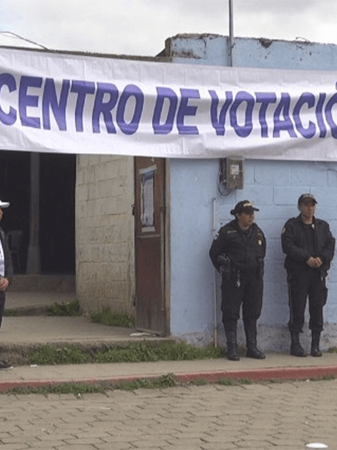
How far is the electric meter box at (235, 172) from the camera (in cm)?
1102.3
